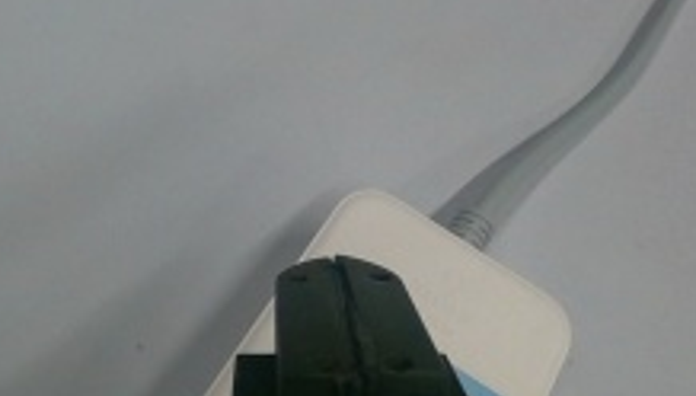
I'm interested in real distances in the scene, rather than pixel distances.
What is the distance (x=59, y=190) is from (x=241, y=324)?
0.067 metres

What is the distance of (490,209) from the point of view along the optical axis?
23.1cm

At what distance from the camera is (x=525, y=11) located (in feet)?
0.906

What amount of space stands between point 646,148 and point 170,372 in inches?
7.17

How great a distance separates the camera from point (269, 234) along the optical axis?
0.209 meters

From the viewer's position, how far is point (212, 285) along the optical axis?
197 mm

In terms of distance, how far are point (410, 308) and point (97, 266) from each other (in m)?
0.122

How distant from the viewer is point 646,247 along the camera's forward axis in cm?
24.0

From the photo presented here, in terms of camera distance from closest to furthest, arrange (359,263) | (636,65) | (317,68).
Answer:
(359,263) < (317,68) < (636,65)

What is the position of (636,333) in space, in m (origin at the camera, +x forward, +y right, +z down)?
(0.223, 0.089, 0.043)

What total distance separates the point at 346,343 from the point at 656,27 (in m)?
0.238

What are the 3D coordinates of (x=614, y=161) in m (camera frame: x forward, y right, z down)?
(0.253, 0.090, -0.012)

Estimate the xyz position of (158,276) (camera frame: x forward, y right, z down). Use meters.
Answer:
(0.194, -0.055, 0.022)

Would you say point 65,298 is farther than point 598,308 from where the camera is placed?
No

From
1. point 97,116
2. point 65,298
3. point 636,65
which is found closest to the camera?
point 65,298

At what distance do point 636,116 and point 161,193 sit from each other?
0.563 ft

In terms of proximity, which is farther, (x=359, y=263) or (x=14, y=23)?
(x=14, y=23)

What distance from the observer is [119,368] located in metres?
0.179

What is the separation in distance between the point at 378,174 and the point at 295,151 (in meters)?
0.028

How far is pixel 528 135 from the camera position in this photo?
0.819 ft

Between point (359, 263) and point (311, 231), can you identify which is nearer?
point (359, 263)

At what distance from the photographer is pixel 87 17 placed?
8.98 inches

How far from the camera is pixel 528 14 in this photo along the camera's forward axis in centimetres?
27.6
